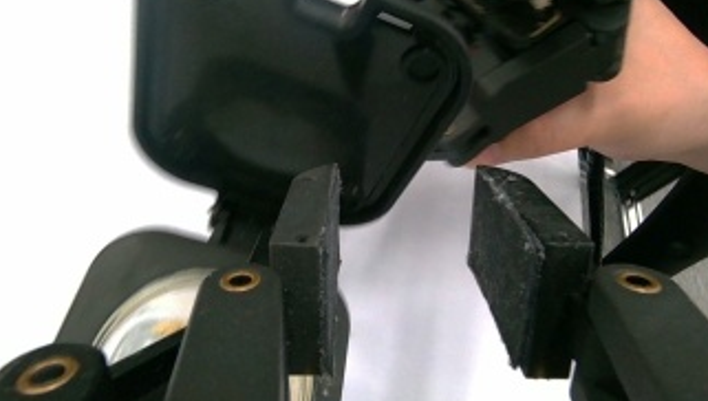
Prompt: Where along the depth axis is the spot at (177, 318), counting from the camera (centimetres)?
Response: 12.2 cm

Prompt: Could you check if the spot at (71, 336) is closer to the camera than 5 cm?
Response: No

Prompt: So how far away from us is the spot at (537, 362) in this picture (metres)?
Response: 0.081 m

